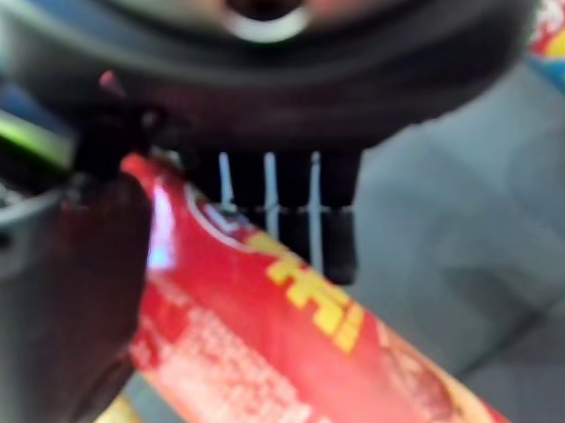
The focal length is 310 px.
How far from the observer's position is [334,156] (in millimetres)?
104

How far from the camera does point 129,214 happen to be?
2.50 inches

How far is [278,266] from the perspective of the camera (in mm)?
90

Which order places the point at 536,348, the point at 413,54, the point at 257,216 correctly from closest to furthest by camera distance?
the point at 413,54
the point at 257,216
the point at 536,348

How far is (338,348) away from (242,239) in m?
0.040

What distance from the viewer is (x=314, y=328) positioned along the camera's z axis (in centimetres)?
8.1

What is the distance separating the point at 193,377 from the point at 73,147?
6.0cm

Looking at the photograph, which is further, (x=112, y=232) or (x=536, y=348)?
(x=536, y=348)

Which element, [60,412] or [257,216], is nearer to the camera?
[60,412]

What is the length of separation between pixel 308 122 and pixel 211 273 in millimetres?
48

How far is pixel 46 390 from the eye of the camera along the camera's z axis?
0.062 m

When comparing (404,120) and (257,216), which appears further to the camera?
(257,216)

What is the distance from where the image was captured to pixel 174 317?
3.15 inches

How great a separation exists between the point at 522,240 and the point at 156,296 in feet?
0.873

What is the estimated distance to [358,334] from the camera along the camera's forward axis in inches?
3.24

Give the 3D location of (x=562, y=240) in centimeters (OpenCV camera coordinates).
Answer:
(20.8, 2.2, 22.9)

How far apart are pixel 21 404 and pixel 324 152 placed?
9.7 centimetres

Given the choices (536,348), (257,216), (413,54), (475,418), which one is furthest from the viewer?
(536,348)

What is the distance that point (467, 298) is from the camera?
9.55 inches

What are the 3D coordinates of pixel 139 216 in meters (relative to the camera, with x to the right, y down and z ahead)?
(-0.031, 0.001, 0.066)

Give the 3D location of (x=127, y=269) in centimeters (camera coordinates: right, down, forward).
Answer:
(-3.4, 1.3, 6.7)

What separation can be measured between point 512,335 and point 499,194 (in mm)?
107

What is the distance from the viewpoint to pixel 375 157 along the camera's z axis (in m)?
0.274
